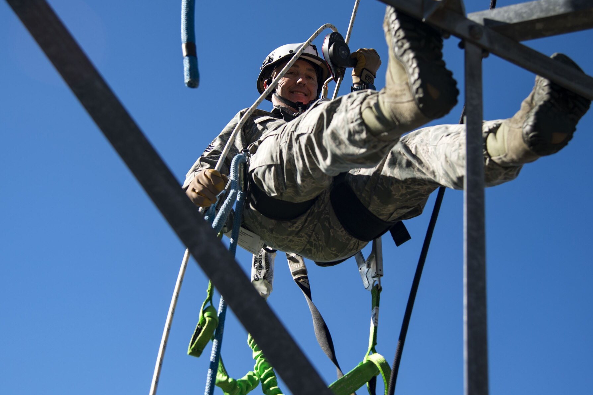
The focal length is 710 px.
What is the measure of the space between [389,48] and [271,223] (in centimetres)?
171

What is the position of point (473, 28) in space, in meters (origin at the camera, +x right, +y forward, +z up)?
(0.49, 1.97, 0.47)

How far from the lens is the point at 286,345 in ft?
5.24

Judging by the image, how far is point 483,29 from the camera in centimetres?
198

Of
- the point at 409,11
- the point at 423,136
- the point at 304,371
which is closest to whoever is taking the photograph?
the point at 304,371

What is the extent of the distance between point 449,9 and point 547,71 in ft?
1.10

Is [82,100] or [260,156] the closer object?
[82,100]

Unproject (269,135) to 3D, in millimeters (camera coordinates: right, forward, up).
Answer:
(-123, 3290, 285)

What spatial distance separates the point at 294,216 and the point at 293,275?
3.14 ft

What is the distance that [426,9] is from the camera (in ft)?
6.51

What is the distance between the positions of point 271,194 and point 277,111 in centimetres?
109

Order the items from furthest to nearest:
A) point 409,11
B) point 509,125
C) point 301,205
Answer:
point 301,205 > point 509,125 > point 409,11

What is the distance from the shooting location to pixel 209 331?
9.74 feet

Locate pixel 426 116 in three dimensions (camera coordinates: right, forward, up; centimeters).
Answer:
(38, 213, 24)

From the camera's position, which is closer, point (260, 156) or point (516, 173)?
point (516, 173)

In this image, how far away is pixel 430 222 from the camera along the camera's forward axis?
3.37 metres

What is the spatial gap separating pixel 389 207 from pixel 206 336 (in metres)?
1.04

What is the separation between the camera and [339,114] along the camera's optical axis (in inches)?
101

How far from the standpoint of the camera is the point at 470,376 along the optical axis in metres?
1.59

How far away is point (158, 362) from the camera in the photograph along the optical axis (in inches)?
123

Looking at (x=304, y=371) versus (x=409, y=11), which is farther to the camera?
(x=409, y=11)

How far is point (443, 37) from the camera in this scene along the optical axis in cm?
208

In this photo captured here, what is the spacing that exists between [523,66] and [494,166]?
603 mm
